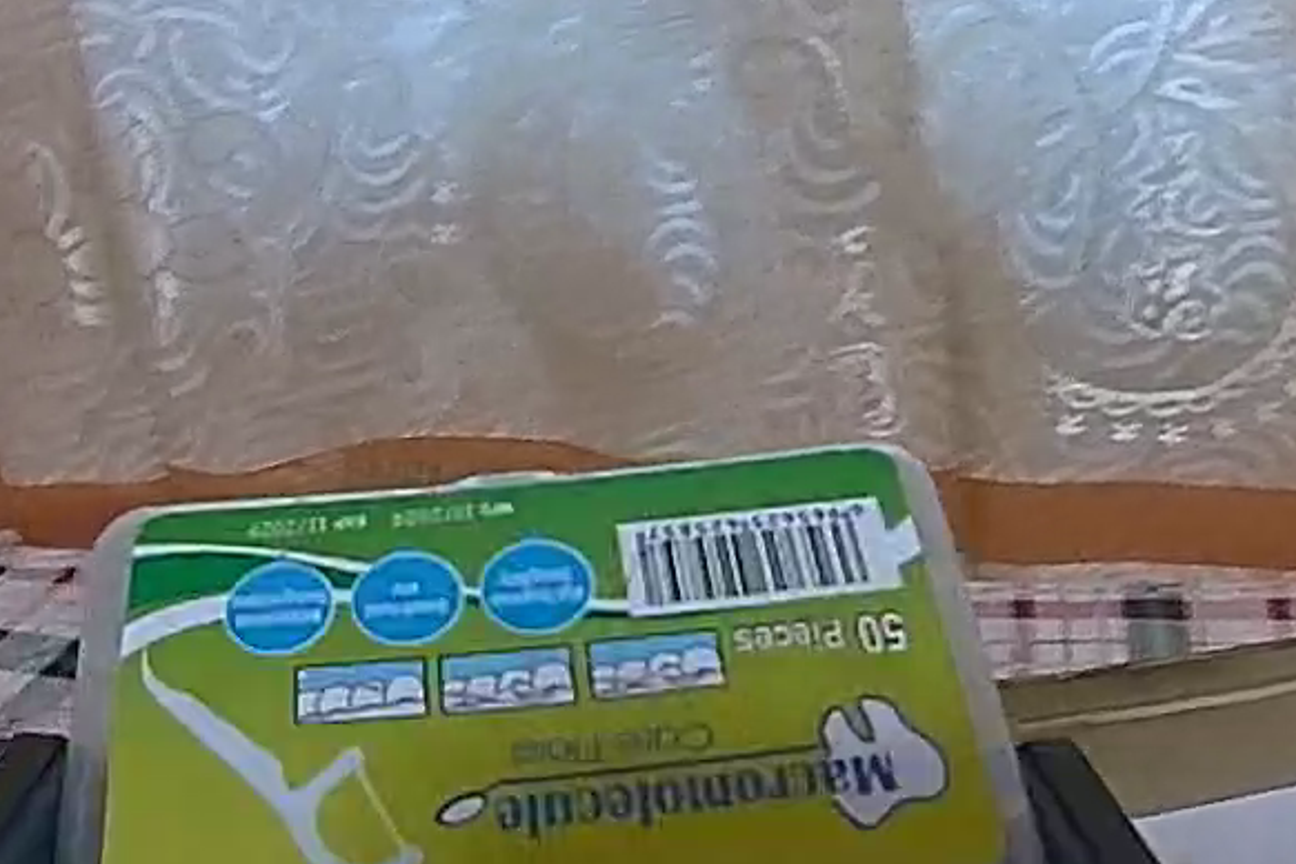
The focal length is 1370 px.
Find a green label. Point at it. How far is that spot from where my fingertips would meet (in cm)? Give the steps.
Where the fingertips would meet: at (547, 766), depth ≈ 12.9 cm
Green label: at (688, 687), depth ≈ 10.5 cm
Forward = object depth − fingertip depth = 10.5 − 12.9 = -2.4 cm
Right of the fingertips ≈ 1.1 cm
Down from the fingertips ≈ -1.3 cm
Straight-line distance = √(forward² + right² + down²) = √((-2.4)² + 1.1² + (-1.3)²) = 2.9 cm
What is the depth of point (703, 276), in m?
0.422
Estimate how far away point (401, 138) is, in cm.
46.2
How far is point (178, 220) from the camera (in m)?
0.455
